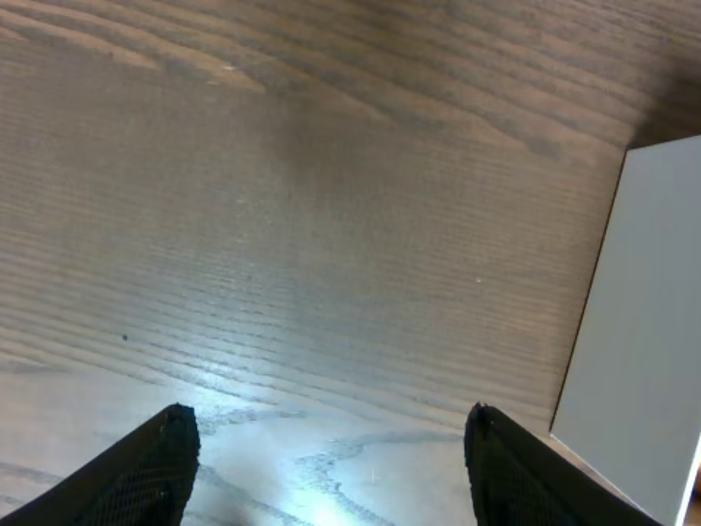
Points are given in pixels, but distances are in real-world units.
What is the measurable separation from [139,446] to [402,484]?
0.859 ft

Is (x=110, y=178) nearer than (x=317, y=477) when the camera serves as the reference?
Yes

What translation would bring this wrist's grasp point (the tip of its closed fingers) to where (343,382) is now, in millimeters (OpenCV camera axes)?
(1, 38, 194)

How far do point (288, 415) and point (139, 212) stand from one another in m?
0.148

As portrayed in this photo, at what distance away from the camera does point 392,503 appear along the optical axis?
299mm

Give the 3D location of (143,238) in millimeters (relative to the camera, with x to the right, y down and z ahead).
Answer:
(-119, -14, 266)

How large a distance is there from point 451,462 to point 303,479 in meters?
0.094

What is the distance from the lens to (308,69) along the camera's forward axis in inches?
10.64

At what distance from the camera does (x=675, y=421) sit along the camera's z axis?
22.3 cm

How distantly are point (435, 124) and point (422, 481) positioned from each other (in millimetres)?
220

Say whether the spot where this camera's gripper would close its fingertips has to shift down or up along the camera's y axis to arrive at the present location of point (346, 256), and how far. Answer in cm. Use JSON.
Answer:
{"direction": "up", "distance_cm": 3.8}

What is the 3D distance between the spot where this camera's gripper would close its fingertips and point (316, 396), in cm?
19.8

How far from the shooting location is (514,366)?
302 mm

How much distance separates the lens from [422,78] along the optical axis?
0.279 meters

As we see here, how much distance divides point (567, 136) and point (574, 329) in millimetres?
120

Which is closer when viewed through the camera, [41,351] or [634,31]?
[41,351]

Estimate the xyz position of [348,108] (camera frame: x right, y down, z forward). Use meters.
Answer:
(-0.002, -0.089, 0.275)

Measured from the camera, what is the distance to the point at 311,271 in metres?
0.280

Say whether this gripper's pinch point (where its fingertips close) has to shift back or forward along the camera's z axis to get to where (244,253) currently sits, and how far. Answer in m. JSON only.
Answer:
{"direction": "forward", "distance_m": 0.179}

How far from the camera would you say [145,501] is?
71 millimetres

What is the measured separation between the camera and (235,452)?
28.3cm

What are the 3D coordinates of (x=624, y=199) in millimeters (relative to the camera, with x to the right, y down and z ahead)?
(164, -38, 292)

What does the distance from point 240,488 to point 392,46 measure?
10.99 inches

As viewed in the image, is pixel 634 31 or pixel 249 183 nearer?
pixel 249 183

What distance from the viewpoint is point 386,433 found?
11.61 inches
